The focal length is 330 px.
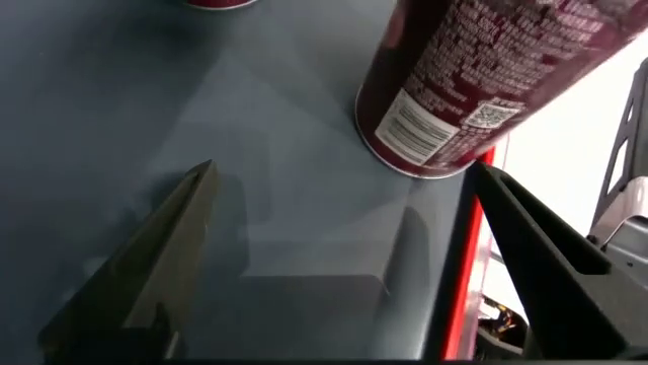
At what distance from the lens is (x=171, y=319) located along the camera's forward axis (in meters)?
0.084

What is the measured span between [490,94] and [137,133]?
139 mm

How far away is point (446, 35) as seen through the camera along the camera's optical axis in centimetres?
9.0

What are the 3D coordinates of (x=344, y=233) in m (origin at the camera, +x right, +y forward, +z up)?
(0.009, 0.138, -0.019)

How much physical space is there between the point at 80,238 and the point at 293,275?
84 mm

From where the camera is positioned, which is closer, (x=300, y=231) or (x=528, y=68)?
(x=528, y=68)

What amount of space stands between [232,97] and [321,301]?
0.100 m

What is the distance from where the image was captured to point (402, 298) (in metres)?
0.132

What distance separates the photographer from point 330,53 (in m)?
0.168

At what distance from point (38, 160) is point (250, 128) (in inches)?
3.43

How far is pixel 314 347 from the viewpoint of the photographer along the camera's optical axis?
4.82 inches

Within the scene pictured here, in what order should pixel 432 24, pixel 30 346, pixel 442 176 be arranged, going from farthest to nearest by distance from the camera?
pixel 442 176 > pixel 30 346 > pixel 432 24

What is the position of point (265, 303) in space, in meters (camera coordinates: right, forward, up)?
(-0.022, 0.127, -0.044)

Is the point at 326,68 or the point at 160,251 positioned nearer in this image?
the point at 160,251

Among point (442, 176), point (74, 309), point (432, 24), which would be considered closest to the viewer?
point (74, 309)

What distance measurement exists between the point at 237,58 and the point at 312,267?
10.7 centimetres

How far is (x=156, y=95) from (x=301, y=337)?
12.3 centimetres

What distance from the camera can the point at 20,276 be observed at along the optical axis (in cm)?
12.2

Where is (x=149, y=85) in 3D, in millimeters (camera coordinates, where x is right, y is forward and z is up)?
(-80, 153, 48)

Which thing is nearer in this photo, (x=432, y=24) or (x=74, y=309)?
(x=74, y=309)

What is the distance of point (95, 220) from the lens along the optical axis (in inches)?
5.15

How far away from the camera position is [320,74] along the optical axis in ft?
0.536

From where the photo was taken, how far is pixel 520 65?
8.6 cm
